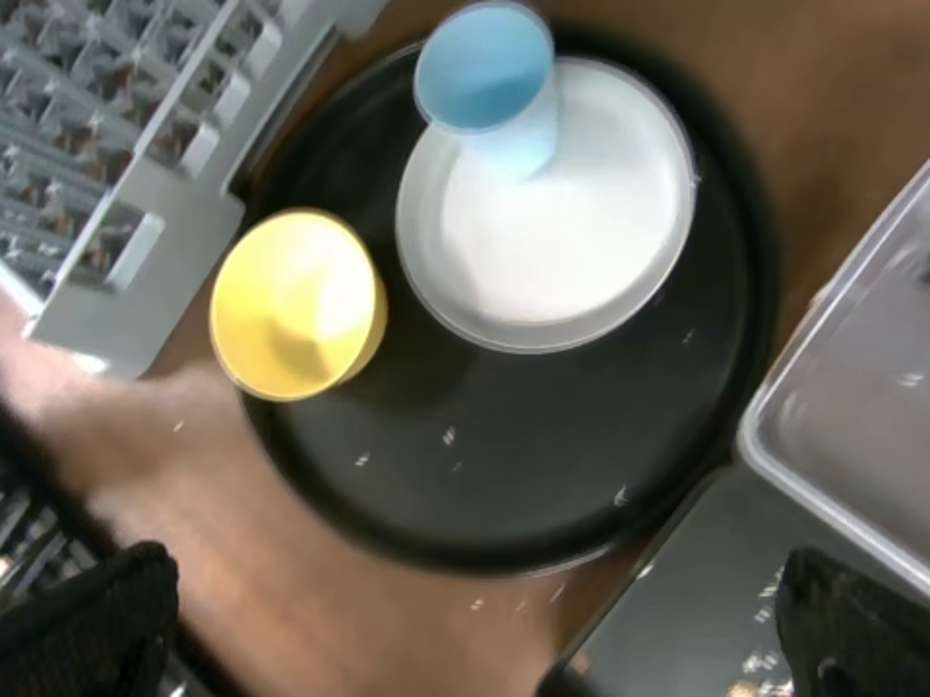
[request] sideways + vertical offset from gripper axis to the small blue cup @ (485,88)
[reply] right by 0.5 centimetres and up by 5.6 centimetres
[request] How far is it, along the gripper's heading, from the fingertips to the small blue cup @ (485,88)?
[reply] approximately 33.3 centimetres
